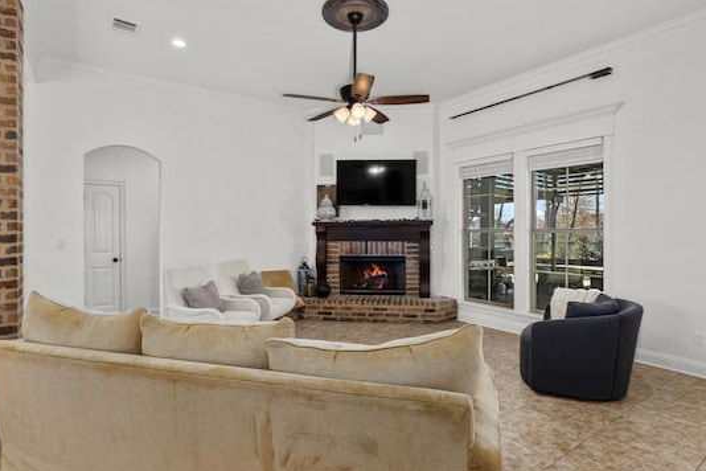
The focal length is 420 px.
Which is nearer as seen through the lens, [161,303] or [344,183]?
[161,303]

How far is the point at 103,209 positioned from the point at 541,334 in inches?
233

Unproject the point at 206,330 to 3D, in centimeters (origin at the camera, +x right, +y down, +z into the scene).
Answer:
(-62, 40, 175)

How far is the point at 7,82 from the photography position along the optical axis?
8.88ft

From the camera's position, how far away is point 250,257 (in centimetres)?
592

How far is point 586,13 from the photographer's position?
3.65 metres

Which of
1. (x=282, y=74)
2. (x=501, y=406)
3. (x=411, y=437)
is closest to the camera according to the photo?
(x=411, y=437)

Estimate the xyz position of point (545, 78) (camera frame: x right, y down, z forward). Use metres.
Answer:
(2.19, -1.78, 4.82)

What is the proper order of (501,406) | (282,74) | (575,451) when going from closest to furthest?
(575,451), (501,406), (282,74)

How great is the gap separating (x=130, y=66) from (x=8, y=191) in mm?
2632

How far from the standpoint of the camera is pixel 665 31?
3.86 m

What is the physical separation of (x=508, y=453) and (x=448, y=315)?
11.1 feet

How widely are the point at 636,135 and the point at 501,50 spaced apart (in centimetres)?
155

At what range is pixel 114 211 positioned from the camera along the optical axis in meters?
6.16

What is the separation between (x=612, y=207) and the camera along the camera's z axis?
428 cm

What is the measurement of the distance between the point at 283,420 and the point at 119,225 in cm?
580

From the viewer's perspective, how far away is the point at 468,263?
5.92 meters

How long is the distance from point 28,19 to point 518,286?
5.67 metres

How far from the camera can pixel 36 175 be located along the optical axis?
4.38 metres

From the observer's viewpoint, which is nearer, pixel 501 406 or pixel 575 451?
pixel 575 451

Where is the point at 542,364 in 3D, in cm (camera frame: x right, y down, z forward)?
(148, 101, 329)

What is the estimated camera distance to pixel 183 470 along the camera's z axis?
5.25 feet
